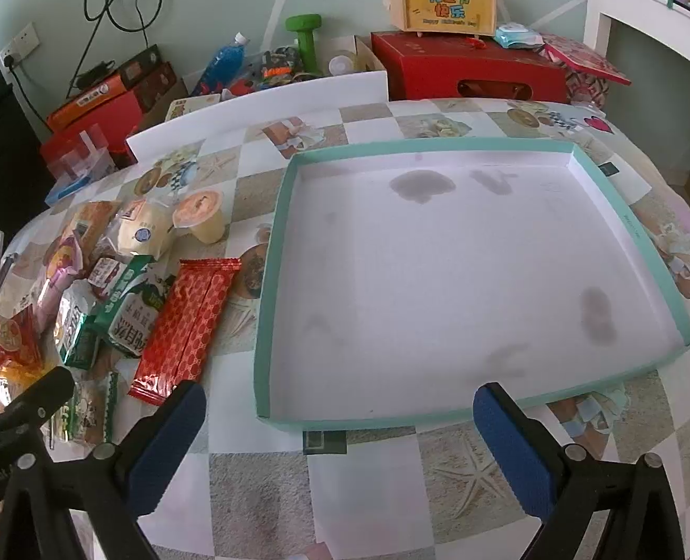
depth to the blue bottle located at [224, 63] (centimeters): 51
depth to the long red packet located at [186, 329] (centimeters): 20
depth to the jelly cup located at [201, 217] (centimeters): 23
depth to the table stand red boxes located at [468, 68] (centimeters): 41
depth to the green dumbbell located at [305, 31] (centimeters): 50
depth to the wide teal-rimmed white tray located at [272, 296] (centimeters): 20
